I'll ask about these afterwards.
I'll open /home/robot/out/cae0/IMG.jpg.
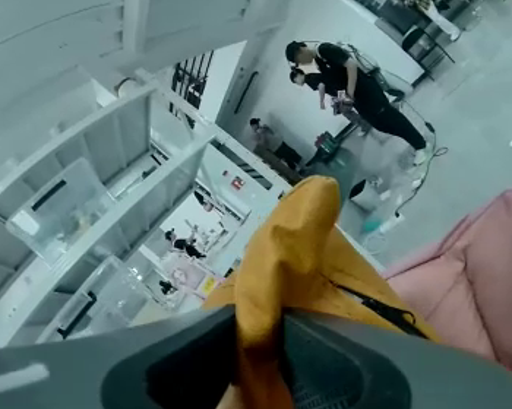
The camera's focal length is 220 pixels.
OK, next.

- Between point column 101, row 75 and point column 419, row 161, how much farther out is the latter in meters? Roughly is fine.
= 0.4
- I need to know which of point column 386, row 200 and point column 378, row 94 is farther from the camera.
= point column 386, row 200
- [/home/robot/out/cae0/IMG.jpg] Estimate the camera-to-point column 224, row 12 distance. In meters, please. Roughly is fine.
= 2.4
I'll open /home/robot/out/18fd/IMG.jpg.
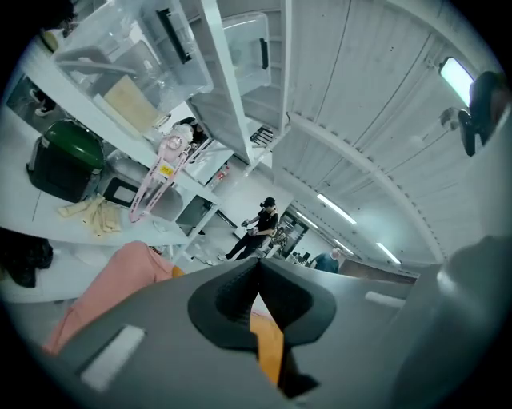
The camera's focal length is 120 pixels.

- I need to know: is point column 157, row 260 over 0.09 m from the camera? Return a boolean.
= True
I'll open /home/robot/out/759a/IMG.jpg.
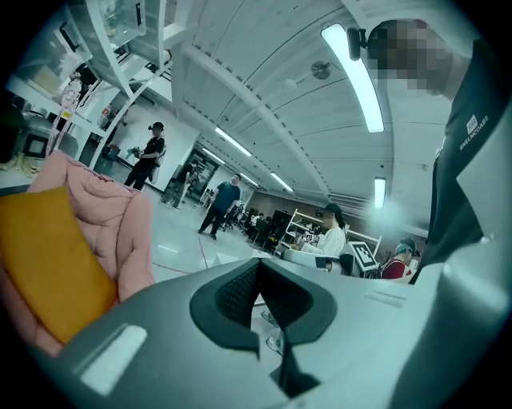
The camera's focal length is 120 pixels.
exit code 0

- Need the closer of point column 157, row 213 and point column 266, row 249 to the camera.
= point column 157, row 213
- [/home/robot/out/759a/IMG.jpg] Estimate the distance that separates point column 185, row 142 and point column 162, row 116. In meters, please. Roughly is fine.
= 1.3
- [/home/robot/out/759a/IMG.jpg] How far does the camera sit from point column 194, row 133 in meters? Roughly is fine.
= 3.9
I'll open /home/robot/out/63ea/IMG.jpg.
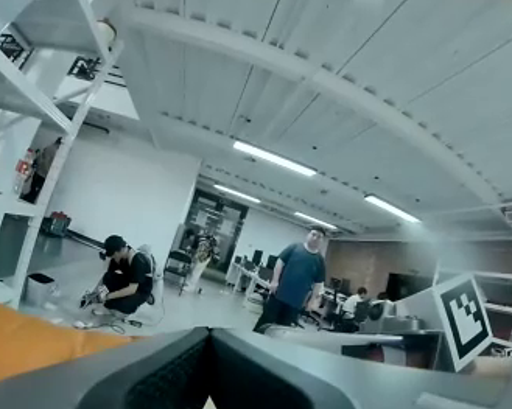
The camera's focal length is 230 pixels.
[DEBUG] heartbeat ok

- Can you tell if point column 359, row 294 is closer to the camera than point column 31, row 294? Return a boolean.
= False
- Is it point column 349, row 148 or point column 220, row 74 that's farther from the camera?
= point column 349, row 148
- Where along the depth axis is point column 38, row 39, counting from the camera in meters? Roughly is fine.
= 0.8
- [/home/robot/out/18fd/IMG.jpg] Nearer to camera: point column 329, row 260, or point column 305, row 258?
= point column 329, row 260
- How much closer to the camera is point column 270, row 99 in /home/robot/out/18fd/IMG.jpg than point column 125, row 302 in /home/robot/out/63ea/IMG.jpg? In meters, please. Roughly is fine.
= 1.2
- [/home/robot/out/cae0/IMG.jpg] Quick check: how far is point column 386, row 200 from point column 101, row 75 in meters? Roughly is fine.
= 2.8
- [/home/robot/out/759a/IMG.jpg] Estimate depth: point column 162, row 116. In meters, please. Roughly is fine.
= 3.0
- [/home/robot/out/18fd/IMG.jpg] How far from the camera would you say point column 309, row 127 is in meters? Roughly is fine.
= 1.7
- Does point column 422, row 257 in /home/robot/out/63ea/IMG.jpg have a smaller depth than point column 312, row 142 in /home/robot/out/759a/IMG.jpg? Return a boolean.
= False
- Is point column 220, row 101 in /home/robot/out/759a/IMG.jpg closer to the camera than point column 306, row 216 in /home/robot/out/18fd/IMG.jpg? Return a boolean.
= True
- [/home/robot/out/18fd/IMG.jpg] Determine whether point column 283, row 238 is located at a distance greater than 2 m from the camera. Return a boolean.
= True
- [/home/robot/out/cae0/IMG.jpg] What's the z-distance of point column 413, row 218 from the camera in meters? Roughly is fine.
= 1.5
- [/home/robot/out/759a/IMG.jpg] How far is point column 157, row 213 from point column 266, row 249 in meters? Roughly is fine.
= 3.5
